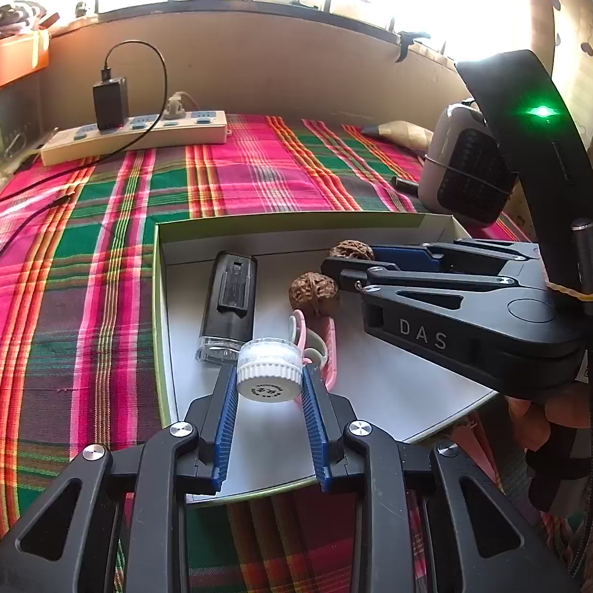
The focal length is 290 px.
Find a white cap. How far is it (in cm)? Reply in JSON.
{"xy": [268, 371], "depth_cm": 10.8}
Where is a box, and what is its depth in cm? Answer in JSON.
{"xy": [297, 227], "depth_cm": 18.8}
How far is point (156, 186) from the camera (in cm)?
24.7
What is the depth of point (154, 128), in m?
0.29
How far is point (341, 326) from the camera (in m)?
0.17
